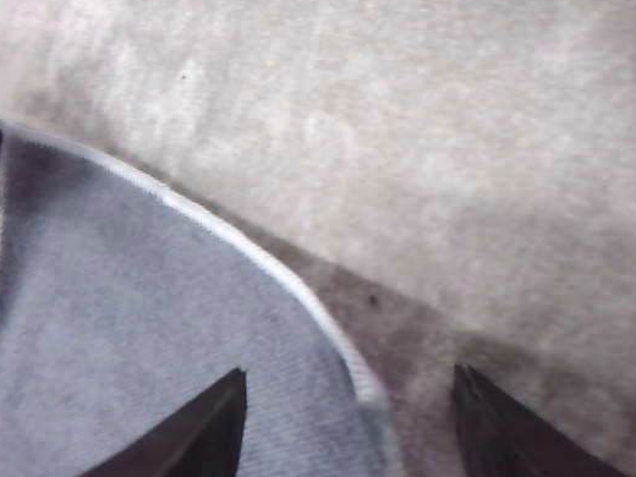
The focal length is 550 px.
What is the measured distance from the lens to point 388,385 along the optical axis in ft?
0.443

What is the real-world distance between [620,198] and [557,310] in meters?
0.026

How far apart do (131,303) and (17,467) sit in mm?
97

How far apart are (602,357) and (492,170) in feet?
0.157

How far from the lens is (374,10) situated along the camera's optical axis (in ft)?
0.526

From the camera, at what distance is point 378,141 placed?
0.151 meters

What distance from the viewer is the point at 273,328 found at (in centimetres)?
16.3

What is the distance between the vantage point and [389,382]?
0.443 feet

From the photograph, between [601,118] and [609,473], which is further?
[601,118]

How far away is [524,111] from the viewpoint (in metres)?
0.126

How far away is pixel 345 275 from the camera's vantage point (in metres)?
0.149

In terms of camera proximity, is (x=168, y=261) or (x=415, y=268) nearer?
(x=415, y=268)

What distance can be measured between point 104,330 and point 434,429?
14.2 cm

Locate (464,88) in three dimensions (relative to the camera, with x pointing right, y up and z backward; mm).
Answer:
(36, 37, -137)

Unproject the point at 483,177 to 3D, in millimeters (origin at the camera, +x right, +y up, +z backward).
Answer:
(39, 14, -129)

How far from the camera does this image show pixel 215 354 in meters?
0.176

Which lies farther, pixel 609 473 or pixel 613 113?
pixel 613 113

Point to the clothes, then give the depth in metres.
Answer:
(131, 365), 0.202 metres
